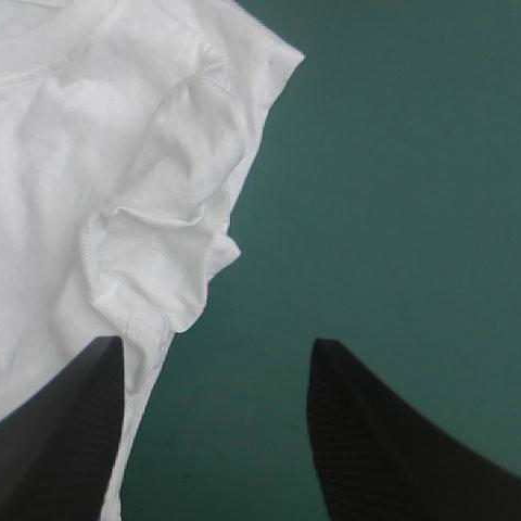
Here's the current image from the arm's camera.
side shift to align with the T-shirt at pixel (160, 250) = Left: 31 mm.
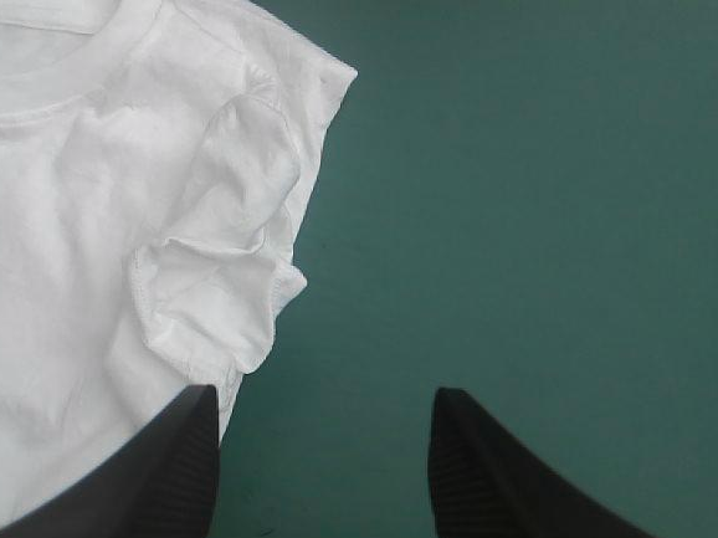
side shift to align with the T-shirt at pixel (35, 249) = Left: 145 mm.
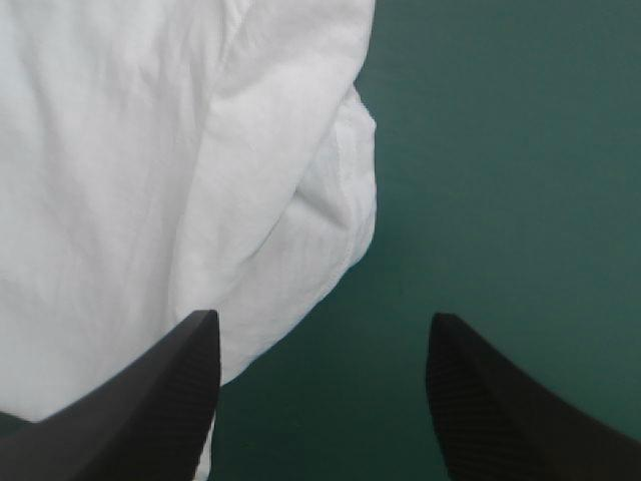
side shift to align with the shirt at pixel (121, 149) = Left: 86 mm.
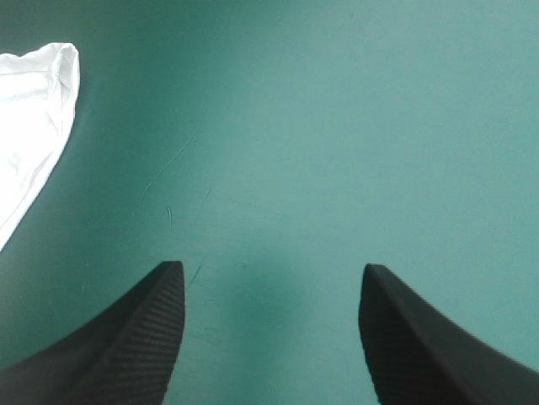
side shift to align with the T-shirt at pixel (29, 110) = Left: 201 mm.
